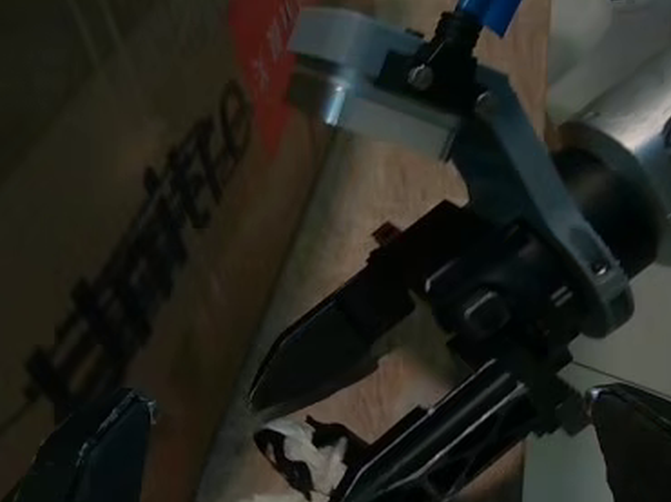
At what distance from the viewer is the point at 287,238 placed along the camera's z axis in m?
0.311

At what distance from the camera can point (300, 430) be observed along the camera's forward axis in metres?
0.232

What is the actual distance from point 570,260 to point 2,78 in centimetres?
14.0

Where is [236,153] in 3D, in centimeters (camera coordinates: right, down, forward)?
(-3.4, -3.3, 25.5)

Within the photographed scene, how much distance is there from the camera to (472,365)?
0.207m

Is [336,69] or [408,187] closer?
[336,69]

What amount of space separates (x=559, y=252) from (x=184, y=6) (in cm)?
12.5

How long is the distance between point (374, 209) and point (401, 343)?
81mm

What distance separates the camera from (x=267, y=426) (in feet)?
0.791

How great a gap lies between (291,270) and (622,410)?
22.1cm

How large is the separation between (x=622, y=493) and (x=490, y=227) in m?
0.121

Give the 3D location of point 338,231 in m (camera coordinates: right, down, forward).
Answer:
(0.001, -0.008, 0.324)

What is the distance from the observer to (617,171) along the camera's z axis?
0.714 feet

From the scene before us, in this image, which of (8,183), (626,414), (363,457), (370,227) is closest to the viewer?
(626,414)

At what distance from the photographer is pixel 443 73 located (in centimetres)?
17.4

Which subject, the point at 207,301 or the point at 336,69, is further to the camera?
the point at 207,301

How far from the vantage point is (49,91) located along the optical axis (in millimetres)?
158

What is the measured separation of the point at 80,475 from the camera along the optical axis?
0.252ft

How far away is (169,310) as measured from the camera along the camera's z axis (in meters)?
0.214

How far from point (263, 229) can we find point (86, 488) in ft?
0.693

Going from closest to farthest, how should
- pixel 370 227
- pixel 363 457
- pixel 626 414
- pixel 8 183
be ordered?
pixel 626 414
pixel 8 183
pixel 363 457
pixel 370 227

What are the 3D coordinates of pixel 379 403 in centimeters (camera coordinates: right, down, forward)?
(1.5, 5.2, 25.1)

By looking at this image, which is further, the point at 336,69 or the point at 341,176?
the point at 341,176
